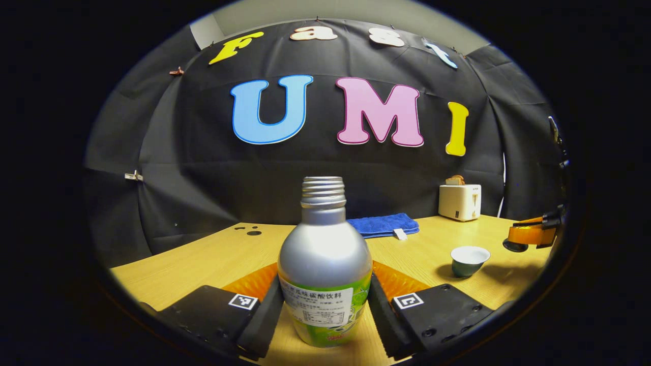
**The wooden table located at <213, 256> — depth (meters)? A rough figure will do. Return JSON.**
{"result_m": 0.30}

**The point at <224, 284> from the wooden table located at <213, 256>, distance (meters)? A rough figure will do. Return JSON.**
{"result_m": 0.14}

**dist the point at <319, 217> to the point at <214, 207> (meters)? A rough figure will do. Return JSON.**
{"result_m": 0.64}

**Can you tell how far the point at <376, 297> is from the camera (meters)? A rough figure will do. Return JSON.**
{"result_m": 0.08}

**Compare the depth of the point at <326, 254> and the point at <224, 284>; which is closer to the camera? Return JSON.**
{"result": "point at <326, 254>"}

